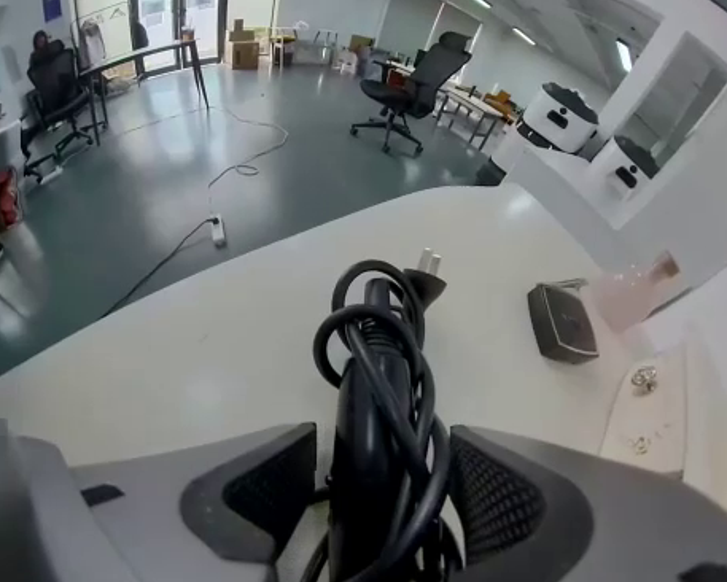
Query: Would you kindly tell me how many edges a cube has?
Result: Twelve edges
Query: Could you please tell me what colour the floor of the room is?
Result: The floor is a greyish green.
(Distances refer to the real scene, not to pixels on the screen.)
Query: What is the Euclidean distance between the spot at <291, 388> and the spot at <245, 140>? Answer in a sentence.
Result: The direct distance between the spot at <291, 388> and the spot at <245, 140> works out to 2348 millimeters.
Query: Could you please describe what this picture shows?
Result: A gripper is holding a black handheld item wrapped in its power cord above a white tabletop, with office chairs, desks and boxes in the large room beyond.
